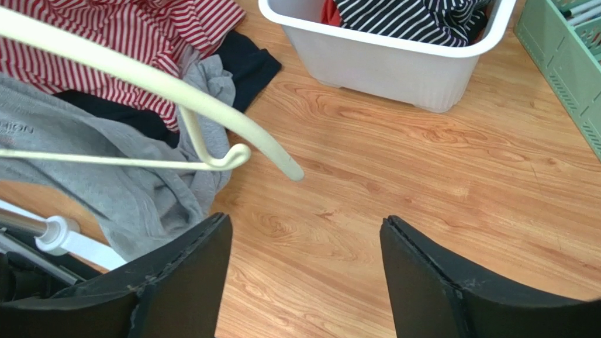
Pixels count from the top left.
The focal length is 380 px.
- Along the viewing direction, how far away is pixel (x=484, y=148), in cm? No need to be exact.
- Roughly 50cm.
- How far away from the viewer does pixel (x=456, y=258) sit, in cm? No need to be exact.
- Close to 9cm.
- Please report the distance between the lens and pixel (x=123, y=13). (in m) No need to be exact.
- Close to 0.56m.
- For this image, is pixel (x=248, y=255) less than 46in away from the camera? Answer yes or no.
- yes
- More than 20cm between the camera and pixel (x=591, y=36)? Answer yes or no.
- yes
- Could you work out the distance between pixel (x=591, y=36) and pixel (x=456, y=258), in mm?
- Around 527mm, point to point.
